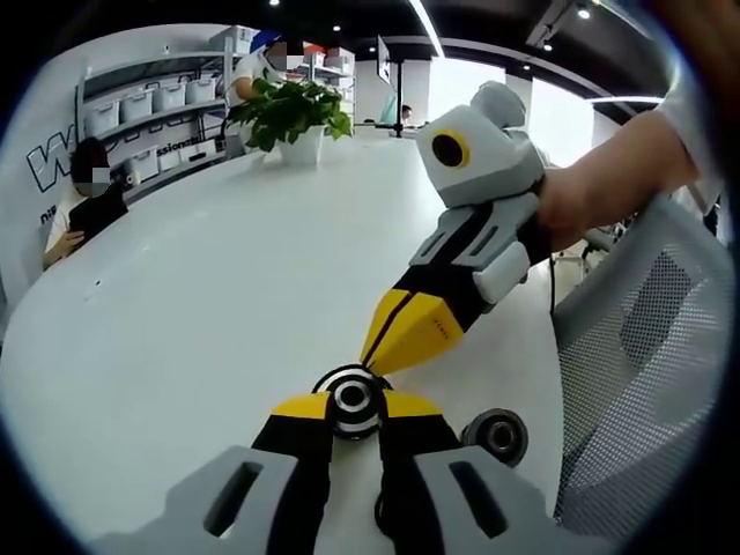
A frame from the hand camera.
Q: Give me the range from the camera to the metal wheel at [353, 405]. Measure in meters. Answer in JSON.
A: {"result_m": 0.121}
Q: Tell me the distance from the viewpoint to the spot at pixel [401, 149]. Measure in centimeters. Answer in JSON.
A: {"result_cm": 99.3}
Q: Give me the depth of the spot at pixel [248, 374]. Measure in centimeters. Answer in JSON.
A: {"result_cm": 15.1}
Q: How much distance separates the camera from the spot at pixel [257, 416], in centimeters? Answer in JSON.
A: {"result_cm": 12.6}
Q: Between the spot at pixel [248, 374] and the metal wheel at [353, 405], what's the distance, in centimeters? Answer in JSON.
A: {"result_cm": 8.2}
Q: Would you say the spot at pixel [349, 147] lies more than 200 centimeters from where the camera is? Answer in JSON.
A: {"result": false}
